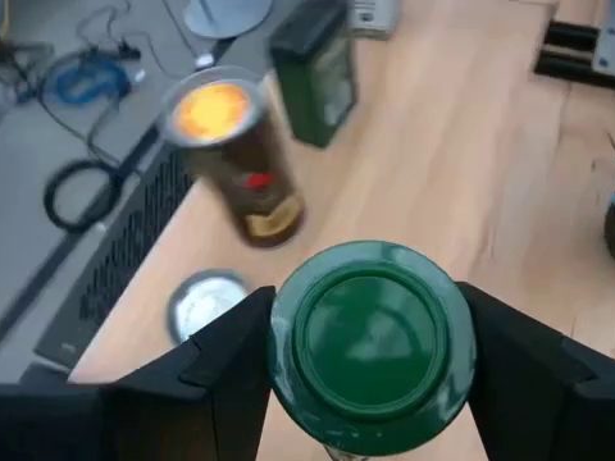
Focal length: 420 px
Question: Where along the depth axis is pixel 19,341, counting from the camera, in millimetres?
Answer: around 1267 millimetres

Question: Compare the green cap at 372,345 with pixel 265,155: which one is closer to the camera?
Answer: the green cap at 372,345

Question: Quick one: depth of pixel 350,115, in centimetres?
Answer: around 30.8 centimetres

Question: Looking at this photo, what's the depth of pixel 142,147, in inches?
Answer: around 61.1 inches

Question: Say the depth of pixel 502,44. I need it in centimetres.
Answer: around 31.8 centimetres

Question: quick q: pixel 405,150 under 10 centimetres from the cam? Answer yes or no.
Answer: no

